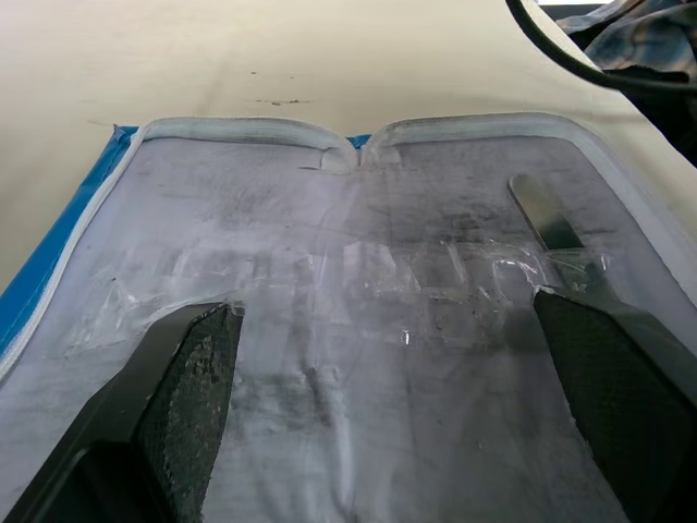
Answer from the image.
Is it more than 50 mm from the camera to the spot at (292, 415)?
Yes
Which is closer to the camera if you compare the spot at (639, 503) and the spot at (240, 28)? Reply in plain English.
In the comparison between the spot at (639, 503) and the spot at (240, 28), the closer to the camera is the spot at (639, 503).
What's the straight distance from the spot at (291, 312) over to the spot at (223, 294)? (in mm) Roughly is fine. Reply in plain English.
The distance from the spot at (291, 312) to the spot at (223, 294) is 18 mm.
